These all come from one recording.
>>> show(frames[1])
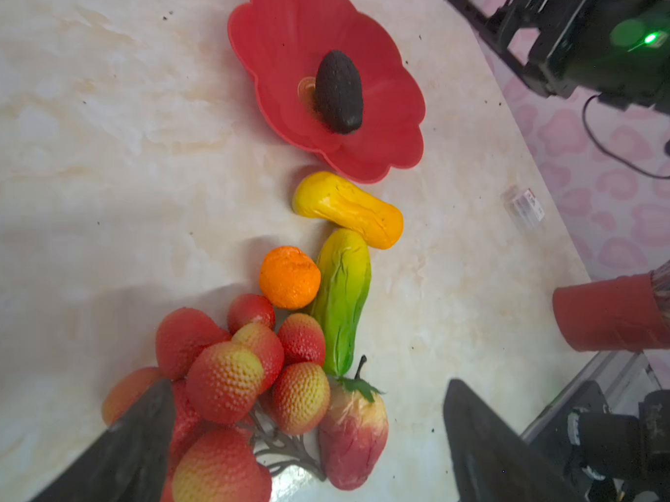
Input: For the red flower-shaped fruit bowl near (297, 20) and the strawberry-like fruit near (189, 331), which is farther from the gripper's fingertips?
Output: red flower-shaped fruit bowl
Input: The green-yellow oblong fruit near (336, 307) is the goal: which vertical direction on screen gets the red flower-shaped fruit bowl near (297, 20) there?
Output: down
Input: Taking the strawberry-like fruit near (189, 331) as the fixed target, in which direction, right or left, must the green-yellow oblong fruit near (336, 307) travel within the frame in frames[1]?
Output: left
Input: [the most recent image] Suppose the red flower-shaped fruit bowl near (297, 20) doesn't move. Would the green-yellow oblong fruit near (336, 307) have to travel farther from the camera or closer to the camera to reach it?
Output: farther
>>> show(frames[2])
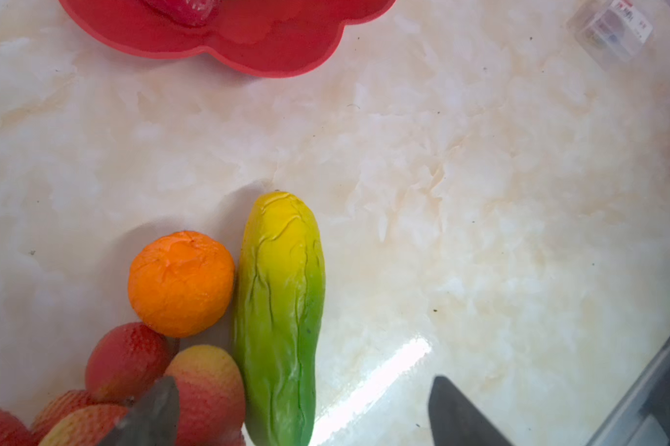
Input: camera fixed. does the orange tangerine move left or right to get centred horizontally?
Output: right
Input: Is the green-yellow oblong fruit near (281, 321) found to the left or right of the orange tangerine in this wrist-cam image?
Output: right
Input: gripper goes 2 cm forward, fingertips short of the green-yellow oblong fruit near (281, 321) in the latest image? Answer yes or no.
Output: yes
